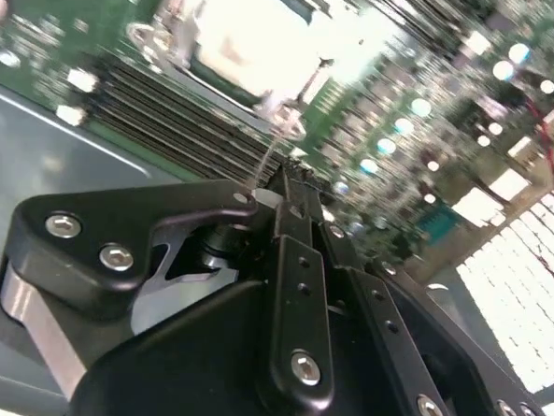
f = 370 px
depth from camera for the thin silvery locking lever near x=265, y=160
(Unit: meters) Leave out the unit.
0.216
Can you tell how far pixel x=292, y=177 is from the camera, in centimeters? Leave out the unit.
14.8
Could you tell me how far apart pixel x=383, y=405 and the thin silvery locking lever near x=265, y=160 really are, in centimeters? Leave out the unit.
16.4
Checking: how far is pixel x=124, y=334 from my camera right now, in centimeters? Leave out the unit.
6.7
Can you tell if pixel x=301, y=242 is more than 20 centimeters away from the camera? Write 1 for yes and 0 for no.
0
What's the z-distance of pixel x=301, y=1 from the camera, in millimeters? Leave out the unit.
168
